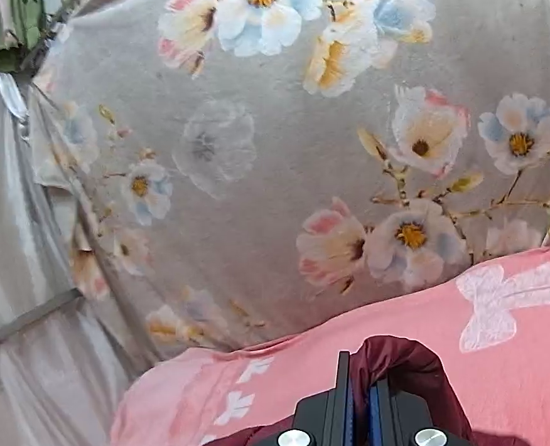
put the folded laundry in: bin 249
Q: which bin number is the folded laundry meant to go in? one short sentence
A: the folded laundry goes in bin 249.
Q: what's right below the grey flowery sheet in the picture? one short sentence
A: a pink cloth with white patterns is right below the grey flowery sheet.
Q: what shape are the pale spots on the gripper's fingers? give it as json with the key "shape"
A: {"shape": "round"}
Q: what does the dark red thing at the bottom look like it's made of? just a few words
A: soft fabric
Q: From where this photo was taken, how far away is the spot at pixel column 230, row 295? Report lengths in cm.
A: ~98.5cm
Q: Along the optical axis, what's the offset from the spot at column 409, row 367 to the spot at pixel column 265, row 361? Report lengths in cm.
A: ~85.0cm
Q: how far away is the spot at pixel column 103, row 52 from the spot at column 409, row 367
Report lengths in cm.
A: ~102.6cm
